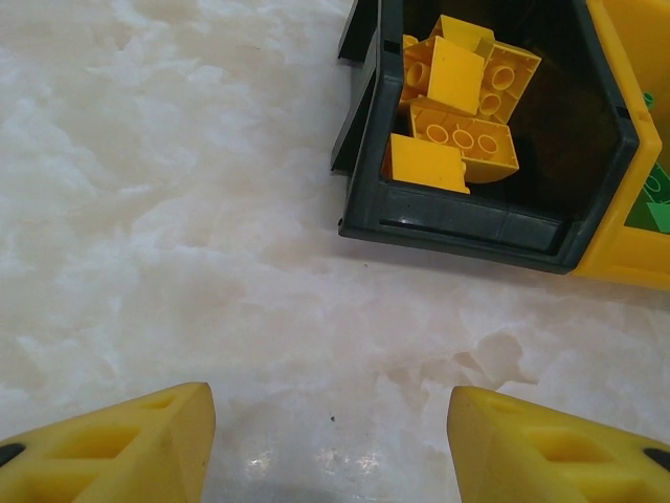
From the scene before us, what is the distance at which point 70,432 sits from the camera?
0.224 ft

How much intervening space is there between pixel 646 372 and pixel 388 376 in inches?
6.06

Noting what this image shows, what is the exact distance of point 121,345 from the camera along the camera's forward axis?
16.2cm

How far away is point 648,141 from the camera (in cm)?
17.8

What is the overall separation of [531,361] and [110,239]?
210mm

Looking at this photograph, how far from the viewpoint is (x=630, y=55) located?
27.7 cm

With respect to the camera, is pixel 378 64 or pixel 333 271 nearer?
pixel 378 64

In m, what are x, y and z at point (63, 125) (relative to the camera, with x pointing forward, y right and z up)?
(0.196, -0.128, 0.062)

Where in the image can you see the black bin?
(471, 224)

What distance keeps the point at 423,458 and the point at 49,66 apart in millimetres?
261

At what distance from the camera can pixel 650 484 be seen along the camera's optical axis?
5.6cm

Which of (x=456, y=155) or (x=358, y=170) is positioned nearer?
(x=358, y=170)

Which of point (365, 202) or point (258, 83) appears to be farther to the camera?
point (258, 83)

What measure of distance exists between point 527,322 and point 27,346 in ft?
0.75

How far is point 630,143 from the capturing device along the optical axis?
6.94 inches

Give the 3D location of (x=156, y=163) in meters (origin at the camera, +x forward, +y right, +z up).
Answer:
(0.201, -0.084, 0.045)

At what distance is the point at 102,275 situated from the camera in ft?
0.56

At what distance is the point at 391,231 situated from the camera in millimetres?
181
